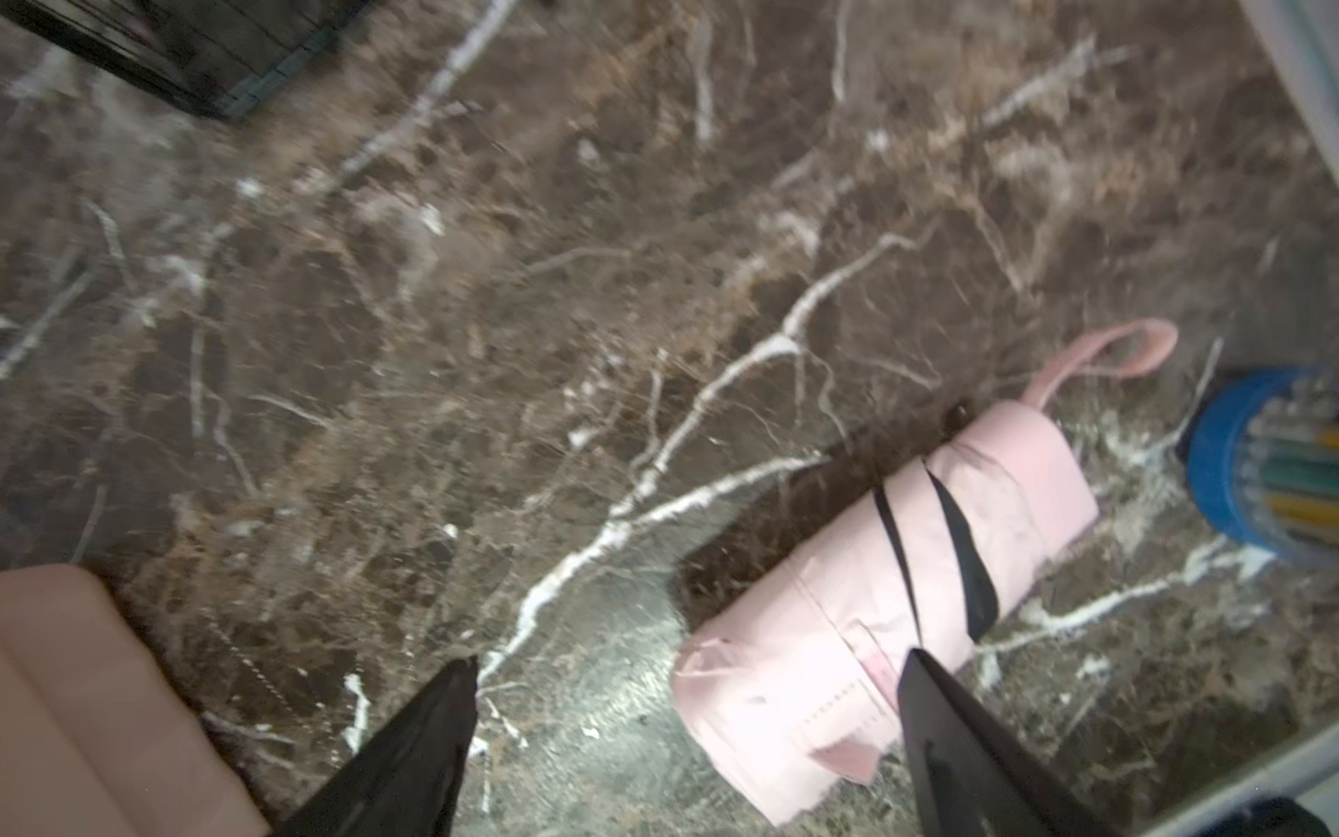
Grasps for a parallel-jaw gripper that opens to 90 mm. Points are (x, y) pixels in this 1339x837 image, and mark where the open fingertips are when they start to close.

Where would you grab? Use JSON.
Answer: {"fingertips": [[1095, 360], [1179, 326]]}

